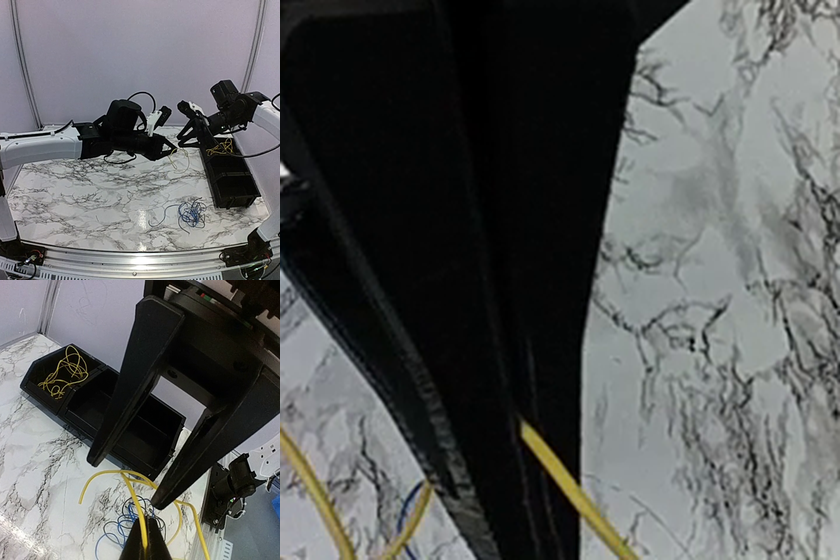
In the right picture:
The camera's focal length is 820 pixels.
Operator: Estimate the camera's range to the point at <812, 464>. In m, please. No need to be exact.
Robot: 0.36m
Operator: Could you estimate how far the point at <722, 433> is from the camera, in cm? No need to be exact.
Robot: 37cm
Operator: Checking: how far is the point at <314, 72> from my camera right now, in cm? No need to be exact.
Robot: 8cm
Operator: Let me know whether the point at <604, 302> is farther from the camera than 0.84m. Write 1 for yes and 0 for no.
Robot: 0
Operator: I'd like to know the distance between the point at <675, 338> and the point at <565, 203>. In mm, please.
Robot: 307mm
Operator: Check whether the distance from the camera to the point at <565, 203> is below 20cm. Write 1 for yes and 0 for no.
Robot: 1
